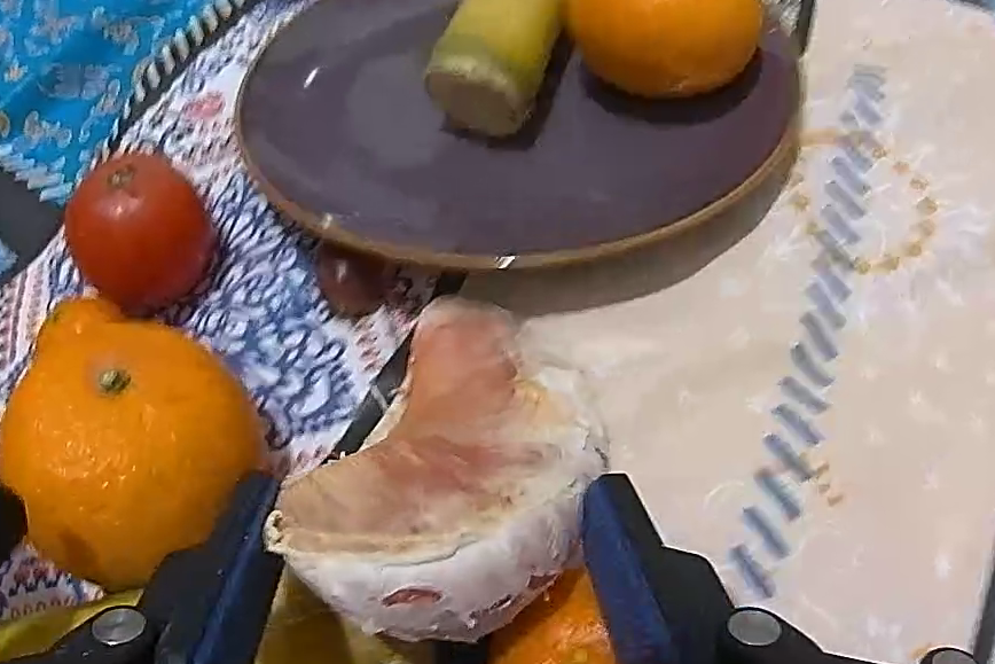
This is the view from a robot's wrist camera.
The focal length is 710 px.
Suppose a laser rangefinder on the camera measures both. Which reflection returns later, the peeled pomelo segment or the tomato @ (139,231)?
the tomato
If you stuck a marker halfway between the peeled pomelo segment and the large orange @ (122,437), which side of the marker would the peeled pomelo segment be on, right or left?
right
If this photo were printed mirror-reversed across a two-page spread, which page would the large orange @ (122,437) be on, right or left?
right
Where, right or left, would the tomato @ (139,231) be in a left-right mirrored copy of the picture?
right
If this photo were rotated 180 degrees, which side of the tomato @ (139,231) would the peeled pomelo segment be on: right or left?
left
If you swept your eyes up from the bottom edge of the picture, which of the tomato @ (139,231) or the large orange @ (122,437) would you come to first?
the large orange
